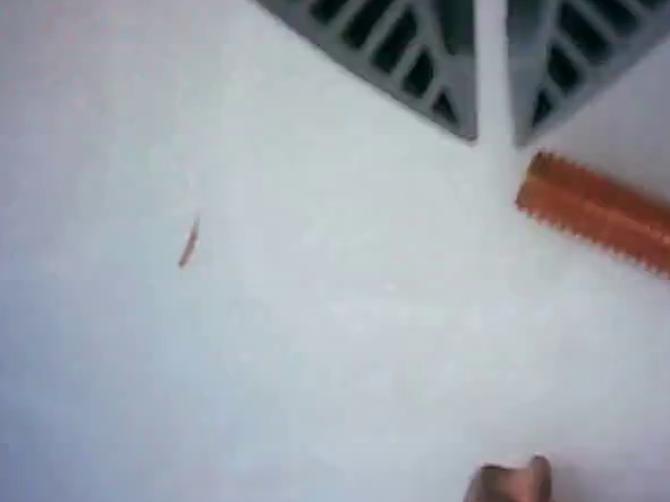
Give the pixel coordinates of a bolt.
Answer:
[607,215]

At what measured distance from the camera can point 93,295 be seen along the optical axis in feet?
0.539

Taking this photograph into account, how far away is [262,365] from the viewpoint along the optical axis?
162 millimetres

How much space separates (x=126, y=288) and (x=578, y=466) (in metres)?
0.153

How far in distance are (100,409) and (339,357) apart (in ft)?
0.243

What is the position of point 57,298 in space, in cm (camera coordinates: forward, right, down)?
(16.3, -8.8, 1.5)

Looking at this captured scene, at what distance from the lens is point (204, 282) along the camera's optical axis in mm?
167

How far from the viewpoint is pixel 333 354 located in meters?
0.164

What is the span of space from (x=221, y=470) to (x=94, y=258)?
78 mm

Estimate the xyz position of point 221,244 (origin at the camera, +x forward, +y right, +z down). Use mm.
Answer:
(170, -38, -2)

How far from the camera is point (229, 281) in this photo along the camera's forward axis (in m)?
0.168

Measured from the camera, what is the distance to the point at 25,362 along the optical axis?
158 mm

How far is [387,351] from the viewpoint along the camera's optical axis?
16.5 centimetres

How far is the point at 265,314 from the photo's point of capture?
0.166 m

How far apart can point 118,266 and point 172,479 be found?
6.8 cm
